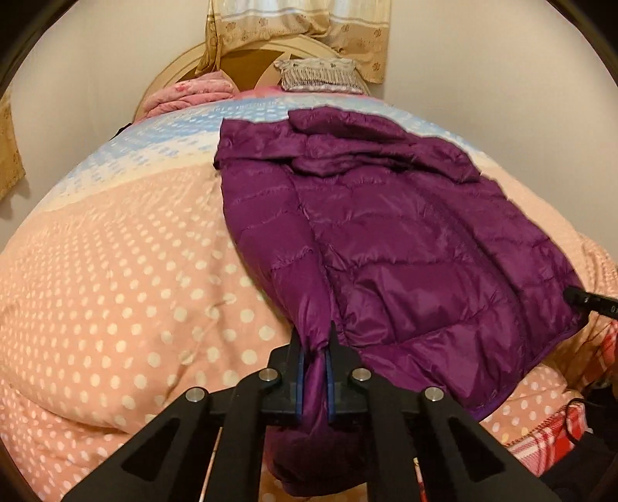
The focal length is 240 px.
the depth at the folded pink blanket, in centimetres? If it isn't there, say "missing". Answer: 94.5 cm
Where in the image can you see a pink duvet? If it isn't there, say "missing". Answer: 116,290
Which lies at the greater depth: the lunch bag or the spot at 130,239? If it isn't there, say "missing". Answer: missing
what depth is the spot at 146,191 at
Answer in centimetres. Answer: 28.6 cm
Where in the image do you see the striped pillow, and how far from the camera (in centimetres)? If it isn't there, say "missing". Answer: 320,75, 120.4 cm
Using depth, how far is the spot at 169,254 from the purple quilted jacket at 405,251, in centimetres? If it isn't there, say "missing". Answer: 19.9 cm
